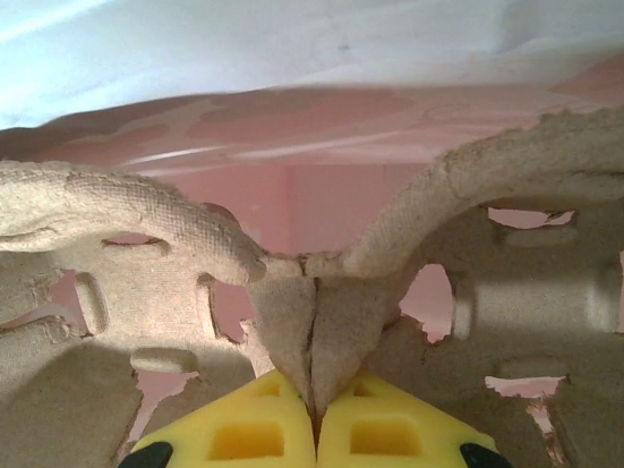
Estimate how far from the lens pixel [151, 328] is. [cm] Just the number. 12.9
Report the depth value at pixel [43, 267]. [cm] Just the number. 12.3
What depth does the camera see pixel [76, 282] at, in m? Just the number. 0.125
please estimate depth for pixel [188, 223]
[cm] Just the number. 7.2
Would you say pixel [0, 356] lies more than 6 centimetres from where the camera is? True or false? True.
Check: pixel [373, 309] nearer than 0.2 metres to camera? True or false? True.
